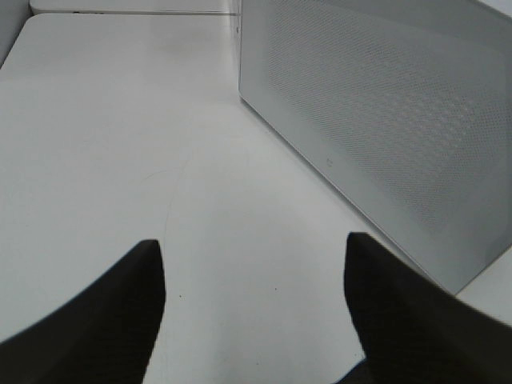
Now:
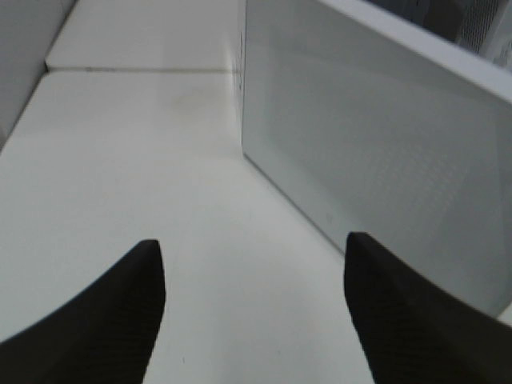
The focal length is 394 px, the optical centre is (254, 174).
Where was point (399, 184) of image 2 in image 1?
[405, 128]
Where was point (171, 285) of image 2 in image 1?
[168, 232]
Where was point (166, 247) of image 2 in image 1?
[162, 196]
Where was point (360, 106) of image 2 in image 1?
[367, 44]
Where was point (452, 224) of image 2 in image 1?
[458, 169]
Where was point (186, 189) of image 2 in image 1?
[181, 137]
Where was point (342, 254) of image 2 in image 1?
[342, 202]
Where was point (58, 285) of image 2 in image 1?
[54, 232]
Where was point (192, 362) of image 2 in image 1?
[191, 306]
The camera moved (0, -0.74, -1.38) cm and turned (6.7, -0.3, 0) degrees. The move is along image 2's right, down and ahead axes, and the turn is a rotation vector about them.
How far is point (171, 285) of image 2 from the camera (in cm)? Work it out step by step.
Same point in image 1: (168, 232)
Lens distortion: small
Corrected for the turn = (168, 232) rotated by (-6.7, 0.3, 0) degrees = (168, 280)
Disparity in y = 280 − 285 = -5 px, too small to triangulate
Depth by eye ≈ 39.8 cm
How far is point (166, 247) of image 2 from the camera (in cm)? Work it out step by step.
Same point in image 1: (162, 196)
Lens distortion: small
Corrected for the turn = (162, 196) rotated by (-6.7, 0.3, 0) degrees = (163, 243)
Disparity in y = 243 − 247 = -4 px, too small to triangulate
Depth by eye ≈ 43.1 cm
